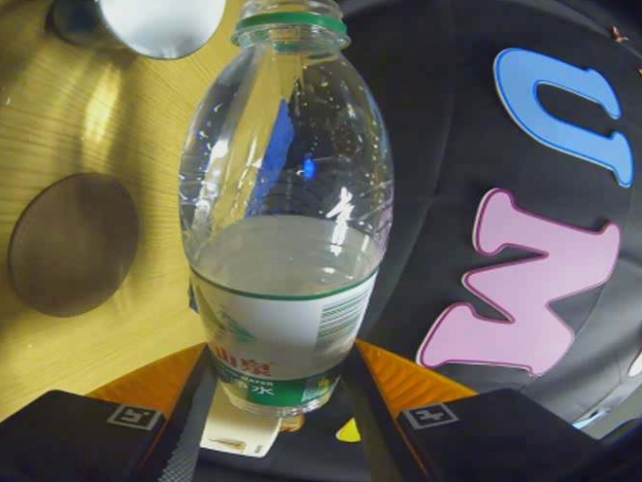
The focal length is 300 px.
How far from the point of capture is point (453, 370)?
1.473 ft

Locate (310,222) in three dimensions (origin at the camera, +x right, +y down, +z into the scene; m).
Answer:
(-0.003, -0.006, 0.081)

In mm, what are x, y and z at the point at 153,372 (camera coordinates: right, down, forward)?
(-69, 64, 98)

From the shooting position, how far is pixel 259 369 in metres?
0.104

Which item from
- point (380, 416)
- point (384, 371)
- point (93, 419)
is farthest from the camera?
point (384, 371)

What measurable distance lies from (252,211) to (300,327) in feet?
0.150

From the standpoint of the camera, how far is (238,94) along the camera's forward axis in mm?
70

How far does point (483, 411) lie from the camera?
0.067 meters

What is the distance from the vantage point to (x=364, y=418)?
0.306 ft

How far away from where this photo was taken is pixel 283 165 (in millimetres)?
74

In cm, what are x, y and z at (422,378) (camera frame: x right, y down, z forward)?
(4.5, 6.4, 10.4)

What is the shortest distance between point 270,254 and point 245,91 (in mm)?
53

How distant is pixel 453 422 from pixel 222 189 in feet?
0.352

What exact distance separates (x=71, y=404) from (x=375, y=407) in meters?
0.108

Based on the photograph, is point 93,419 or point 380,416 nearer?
point 93,419

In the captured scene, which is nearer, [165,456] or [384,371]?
[165,456]

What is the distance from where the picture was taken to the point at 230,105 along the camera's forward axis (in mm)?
71

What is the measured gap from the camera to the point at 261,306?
8.7 cm

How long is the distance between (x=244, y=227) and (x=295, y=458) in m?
0.678

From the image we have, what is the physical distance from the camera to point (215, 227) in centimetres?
8.2

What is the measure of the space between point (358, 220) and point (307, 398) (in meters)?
0.100

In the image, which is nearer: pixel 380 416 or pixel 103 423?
pixel 103 423

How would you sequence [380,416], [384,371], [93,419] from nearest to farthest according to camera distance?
[93,419]
[380,416]
[384,371]
